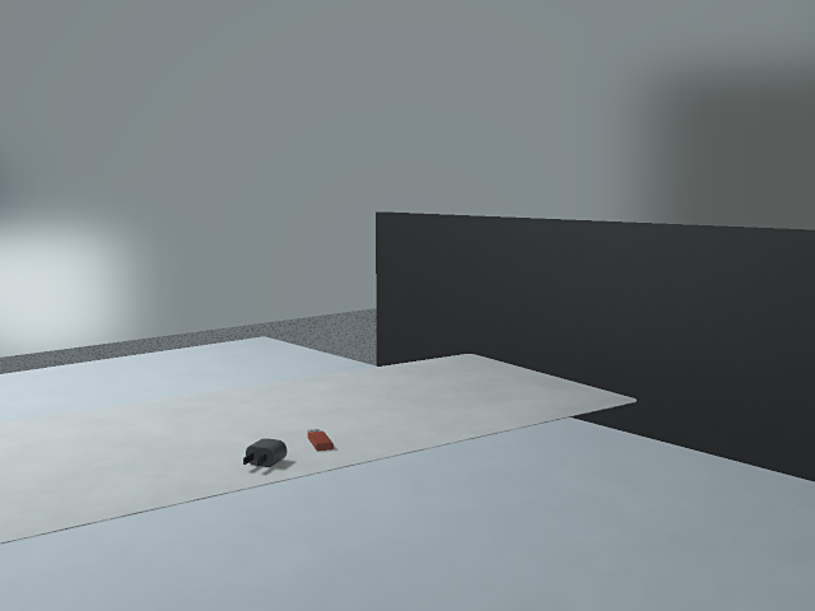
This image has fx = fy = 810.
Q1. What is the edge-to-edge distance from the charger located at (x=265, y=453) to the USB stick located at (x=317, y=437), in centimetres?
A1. 3

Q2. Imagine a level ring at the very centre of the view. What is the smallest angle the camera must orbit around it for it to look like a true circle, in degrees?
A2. 81

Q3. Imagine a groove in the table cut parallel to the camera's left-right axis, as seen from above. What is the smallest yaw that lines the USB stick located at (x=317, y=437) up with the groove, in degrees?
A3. 71

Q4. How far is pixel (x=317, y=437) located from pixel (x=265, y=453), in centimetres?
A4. 8

